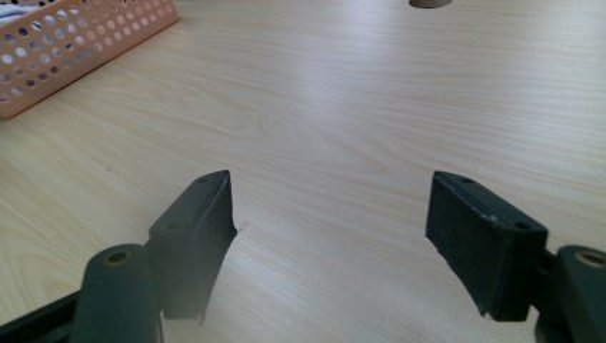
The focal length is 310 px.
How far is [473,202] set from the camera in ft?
0.256

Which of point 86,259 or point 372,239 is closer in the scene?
point 372,239

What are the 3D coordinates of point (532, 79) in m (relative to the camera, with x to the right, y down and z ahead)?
(0.179, -0.071, 0.240)

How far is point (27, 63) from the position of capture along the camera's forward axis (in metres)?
0.351

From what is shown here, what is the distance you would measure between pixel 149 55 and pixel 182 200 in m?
0.404

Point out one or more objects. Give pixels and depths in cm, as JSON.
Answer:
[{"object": "basket", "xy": [79, 36], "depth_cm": 38.5}]

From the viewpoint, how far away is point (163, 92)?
1.085ft

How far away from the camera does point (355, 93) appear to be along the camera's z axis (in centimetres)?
26.8

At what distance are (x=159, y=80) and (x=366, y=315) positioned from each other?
1.081 ft

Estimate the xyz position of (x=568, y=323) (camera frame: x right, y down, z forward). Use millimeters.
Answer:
(48, 27, 56)

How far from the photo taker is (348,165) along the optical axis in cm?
21.3

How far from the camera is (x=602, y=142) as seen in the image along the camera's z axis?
18.8cm

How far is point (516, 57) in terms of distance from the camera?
10.34 inches

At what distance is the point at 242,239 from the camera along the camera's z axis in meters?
0.188

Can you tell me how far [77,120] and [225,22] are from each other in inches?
9.20

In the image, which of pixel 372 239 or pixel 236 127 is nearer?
pixel 372 239

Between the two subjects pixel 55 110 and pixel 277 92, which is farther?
pixel 55 110

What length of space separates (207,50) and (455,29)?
0.922 feet
